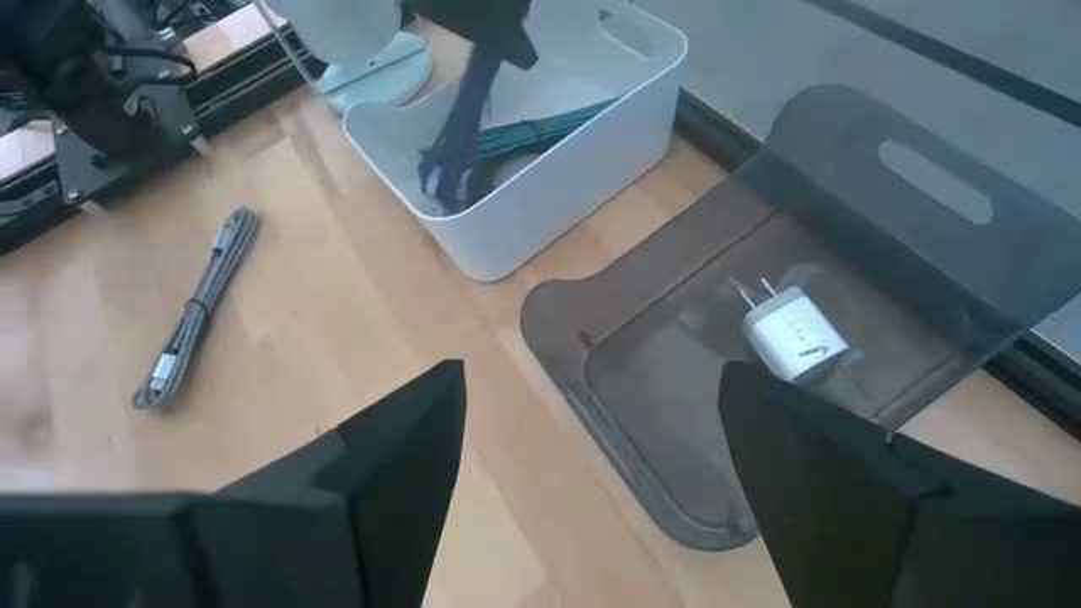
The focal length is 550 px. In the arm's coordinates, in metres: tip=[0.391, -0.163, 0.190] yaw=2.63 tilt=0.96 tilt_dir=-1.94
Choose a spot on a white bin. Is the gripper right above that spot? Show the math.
White bin: pixel (592, 70)
Spot straight below the gripper: (643, 559)
Error right in the image ≈ -0.003 m
Error up in the image ≈ 0.343 m
Image right, in the arm's axes = (cos(yaw), sin(yaw)) = (cos(2.63), sin(2.63)) = (-0.872, 0.490)
Image up, in the arm's axes = (-sin(yaw), cos(yaw)) = (-0.490, -0.872)
Move = error right × image right + error up × image up = -0.003 × (-0.872, 0.490) + 0.343 × (-0.490, -0.872) = (-0.165, -0.301) m
Target = tip + move = (0.391, -0.163) + (-0.165, -0.301) = (0.226, -0.464) m
Length of the move = √((-0.165)² + (-0.301)²) = 0.343 m
Lined up (within 0.02 m)? 0.343 ≥ 0.02, so no
